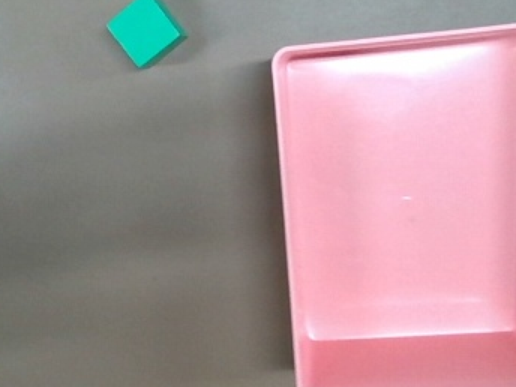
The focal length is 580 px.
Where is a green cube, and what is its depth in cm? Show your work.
Position in the image: (144, 27)
Edge pixels: (127, 6), (165, 54)
Apparent size = √((165 - 127)² + (54 - 6)²) = 61 px
Actual size ≈ 5.3 cm
Depth = focal length · actual size / apparent size = 580 · 5.3 / 61 = 50.4 cm
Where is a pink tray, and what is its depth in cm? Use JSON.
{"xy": [434, 147], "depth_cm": 56.2}
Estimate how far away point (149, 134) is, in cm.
59.2
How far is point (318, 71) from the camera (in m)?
0.555
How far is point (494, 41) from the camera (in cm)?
52.7
